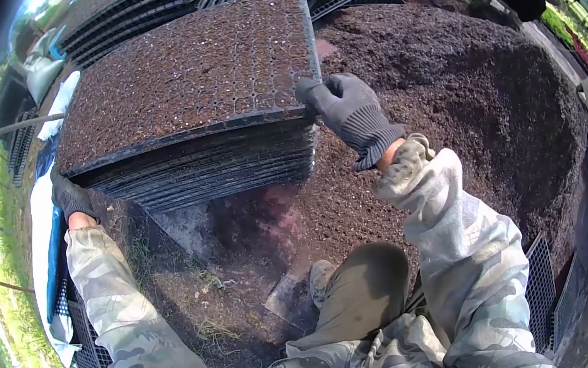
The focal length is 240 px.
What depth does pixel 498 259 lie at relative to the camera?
156mm

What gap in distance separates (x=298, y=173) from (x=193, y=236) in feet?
1.328

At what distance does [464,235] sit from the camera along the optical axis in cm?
18.5

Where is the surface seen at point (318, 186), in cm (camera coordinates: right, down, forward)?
(7.3, 0.8, 71.3)

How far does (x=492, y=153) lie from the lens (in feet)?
1.992

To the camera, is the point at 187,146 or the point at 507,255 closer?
the point at 507,255

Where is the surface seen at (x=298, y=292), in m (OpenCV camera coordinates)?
(0.009, 0.325, 0.663)

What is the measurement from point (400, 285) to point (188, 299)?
0.688 m

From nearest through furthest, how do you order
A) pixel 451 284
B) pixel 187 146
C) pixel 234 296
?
1. pixel 451 284
2. pixel 187 146
3. pixel 234 296

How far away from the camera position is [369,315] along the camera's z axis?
11.94 inches

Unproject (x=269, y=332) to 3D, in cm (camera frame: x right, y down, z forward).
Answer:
(-9.2, 47.1, 65.0)

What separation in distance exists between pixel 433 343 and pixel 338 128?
0.406 metres

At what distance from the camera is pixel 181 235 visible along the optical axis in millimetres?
739

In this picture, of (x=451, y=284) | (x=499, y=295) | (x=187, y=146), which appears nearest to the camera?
(x=499, y=295)

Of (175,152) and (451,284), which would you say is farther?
(175,152)

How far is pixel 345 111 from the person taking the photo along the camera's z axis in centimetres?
23.5

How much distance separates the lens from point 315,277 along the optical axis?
2.059 ft

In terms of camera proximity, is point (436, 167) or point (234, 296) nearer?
point (436, 167)

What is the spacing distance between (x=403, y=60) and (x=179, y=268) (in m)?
1.048

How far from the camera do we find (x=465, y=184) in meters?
0.653

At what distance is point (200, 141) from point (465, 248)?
351 millimetres

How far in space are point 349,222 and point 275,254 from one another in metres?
0.243

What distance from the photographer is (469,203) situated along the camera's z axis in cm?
19.2
